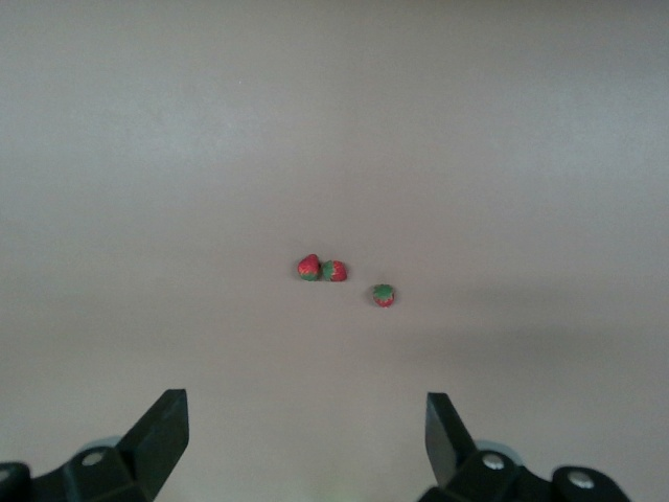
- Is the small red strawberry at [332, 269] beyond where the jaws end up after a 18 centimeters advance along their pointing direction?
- Yes.
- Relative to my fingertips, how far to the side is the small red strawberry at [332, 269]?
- 0.9 centimeters to the right.
